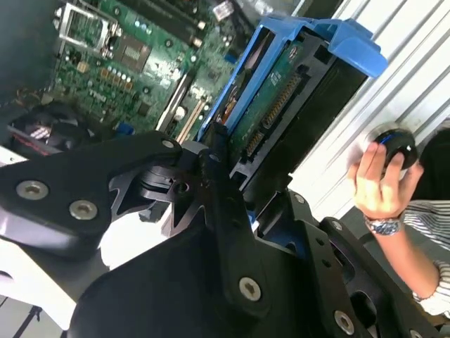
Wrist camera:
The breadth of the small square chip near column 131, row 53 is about 4.0 centimeters.
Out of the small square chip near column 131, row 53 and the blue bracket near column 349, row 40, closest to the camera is the blue bracket.
